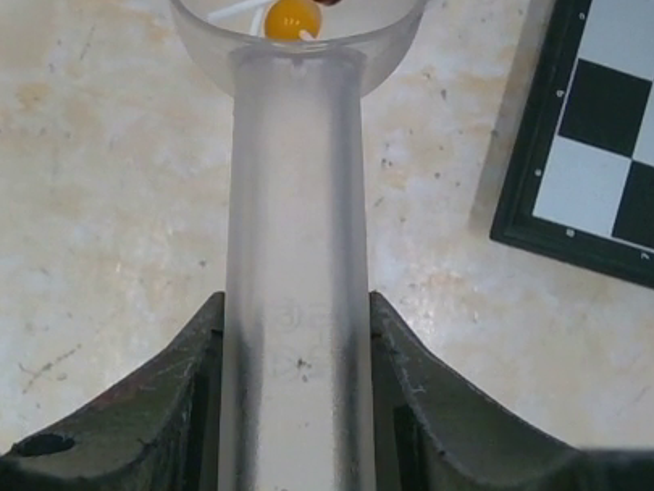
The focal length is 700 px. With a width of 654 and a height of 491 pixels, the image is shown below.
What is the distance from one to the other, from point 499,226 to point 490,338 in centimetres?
5.5

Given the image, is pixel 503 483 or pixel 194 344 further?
pixel 194 344

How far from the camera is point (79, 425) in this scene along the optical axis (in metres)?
0.080

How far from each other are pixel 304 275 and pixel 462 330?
217 mm

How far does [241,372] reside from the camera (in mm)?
111

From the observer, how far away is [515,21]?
318mm

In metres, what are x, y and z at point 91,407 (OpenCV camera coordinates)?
(-0.029, 0.020, 0.088)

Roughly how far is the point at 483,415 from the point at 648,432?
0.286 meters

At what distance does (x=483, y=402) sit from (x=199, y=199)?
0.236 m

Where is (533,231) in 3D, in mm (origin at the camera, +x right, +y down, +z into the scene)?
(89, -6, 301)

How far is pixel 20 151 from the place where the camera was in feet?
0.993

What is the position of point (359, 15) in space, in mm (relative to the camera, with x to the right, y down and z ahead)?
(7, -51, 153)

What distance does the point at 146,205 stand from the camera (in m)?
0.308

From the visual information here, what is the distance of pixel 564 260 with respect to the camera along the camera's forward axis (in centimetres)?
30.3

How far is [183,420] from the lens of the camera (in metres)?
0.083

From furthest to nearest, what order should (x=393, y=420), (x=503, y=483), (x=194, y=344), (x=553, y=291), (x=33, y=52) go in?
(x=553, y=291), (x=33, y=52), (x=194, y=344), (x=393, y=420), (x=503, y=483)

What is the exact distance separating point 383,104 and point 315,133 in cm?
19.4

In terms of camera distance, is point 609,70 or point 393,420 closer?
point 393,420

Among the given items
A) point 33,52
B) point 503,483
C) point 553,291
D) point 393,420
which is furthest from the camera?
point 553,291

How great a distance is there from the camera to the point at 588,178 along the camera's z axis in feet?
0.993

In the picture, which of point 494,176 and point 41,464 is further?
point 494,176

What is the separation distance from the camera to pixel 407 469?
74mm

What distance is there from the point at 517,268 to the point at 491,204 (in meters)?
0.032
